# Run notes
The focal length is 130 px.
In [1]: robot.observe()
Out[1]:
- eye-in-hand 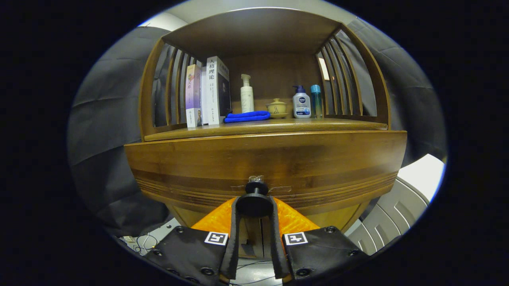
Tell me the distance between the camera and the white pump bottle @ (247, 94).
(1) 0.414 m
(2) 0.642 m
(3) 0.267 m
(1)
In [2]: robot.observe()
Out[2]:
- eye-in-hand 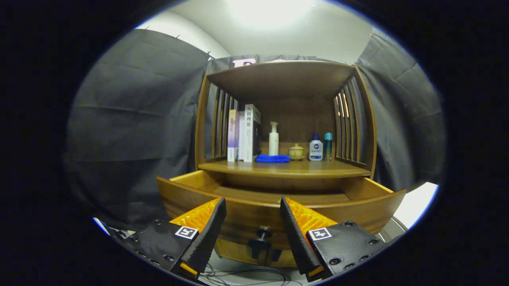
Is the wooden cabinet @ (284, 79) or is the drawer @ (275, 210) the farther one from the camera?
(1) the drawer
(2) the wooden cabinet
(2)
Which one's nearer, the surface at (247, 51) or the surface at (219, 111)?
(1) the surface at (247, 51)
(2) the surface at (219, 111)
(2)
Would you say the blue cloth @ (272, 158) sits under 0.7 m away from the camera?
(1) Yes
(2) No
(1)
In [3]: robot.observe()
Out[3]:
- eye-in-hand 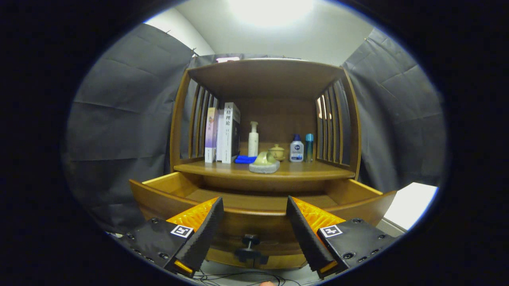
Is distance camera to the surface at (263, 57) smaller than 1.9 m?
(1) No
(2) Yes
(2)
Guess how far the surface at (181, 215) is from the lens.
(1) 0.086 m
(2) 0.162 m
(1)
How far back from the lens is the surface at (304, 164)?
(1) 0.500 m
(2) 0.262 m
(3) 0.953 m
(1)
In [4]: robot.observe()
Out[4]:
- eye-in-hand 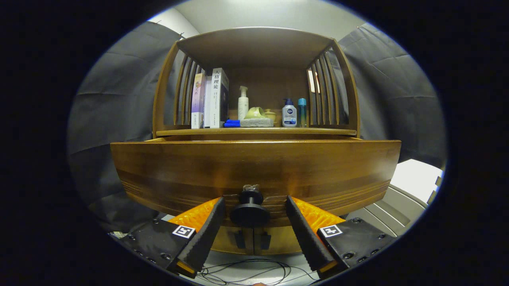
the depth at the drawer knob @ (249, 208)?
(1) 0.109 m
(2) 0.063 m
(1)
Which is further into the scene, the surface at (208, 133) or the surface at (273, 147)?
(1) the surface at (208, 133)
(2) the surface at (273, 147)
(1)
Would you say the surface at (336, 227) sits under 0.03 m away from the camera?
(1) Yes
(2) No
(2)
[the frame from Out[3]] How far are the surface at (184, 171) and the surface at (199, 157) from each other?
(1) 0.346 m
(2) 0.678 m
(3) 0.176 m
(3)
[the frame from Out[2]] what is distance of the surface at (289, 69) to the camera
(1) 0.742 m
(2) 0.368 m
(2)
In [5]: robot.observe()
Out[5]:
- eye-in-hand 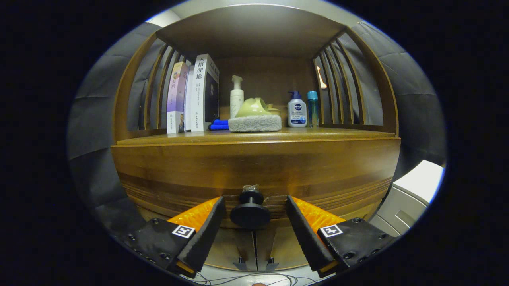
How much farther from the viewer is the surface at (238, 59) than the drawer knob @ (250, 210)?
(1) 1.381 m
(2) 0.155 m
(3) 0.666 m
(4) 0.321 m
(4)
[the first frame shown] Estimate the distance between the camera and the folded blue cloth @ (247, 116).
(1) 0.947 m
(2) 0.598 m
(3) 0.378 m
(3)
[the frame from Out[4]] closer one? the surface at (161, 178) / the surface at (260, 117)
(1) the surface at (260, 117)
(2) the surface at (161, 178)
(2)
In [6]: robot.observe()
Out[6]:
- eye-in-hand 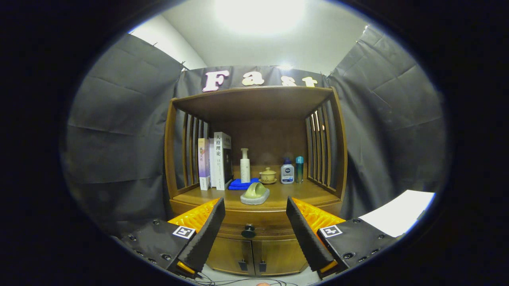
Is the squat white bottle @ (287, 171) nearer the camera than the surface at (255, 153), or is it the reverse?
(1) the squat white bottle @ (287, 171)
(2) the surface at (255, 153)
(1)
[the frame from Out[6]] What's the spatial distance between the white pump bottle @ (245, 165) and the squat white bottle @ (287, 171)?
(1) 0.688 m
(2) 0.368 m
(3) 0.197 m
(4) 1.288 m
(3)
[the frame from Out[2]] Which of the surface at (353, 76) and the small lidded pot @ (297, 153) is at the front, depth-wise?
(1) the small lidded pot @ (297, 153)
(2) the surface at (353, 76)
(2)
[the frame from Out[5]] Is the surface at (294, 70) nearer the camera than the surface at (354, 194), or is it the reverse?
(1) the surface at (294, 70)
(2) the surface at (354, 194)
(2)
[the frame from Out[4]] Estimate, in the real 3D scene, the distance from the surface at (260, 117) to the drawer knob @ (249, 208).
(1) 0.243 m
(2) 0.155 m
(1)
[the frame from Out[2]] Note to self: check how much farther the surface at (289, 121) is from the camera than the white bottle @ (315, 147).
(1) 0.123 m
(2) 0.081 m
(1)
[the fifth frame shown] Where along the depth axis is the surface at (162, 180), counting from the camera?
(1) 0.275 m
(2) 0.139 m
(2)
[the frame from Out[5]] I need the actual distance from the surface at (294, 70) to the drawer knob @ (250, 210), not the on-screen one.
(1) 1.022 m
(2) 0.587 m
(2)
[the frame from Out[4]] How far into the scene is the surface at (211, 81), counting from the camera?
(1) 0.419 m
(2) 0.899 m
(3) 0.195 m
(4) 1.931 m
(1)
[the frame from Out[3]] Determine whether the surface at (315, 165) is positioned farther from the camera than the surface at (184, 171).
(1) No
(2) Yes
(2)
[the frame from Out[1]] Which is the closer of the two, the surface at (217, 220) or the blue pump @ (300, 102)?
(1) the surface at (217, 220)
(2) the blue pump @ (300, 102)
(1)
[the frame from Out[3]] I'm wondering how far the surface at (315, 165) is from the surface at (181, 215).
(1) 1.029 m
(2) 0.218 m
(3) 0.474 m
(3)
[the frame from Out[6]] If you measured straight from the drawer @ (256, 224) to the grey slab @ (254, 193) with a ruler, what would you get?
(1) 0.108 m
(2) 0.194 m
(1)
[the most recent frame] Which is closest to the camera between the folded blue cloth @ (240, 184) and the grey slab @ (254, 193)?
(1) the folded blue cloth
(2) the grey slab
(2)
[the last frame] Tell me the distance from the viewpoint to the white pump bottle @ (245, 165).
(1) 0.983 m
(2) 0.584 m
(2)
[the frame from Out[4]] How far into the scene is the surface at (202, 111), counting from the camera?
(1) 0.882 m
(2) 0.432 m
(2)
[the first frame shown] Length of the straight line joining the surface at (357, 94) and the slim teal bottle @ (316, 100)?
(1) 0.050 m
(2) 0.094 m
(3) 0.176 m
(3)
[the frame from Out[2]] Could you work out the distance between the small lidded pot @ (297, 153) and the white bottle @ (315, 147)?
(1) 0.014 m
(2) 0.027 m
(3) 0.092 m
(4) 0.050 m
(3)
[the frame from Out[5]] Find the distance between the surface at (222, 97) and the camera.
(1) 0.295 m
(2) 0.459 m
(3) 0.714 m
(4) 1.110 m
(2)
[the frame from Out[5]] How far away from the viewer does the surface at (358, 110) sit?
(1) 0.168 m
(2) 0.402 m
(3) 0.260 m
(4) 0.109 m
(3)
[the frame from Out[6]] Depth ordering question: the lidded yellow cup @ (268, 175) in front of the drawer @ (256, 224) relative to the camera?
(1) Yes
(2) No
(2)
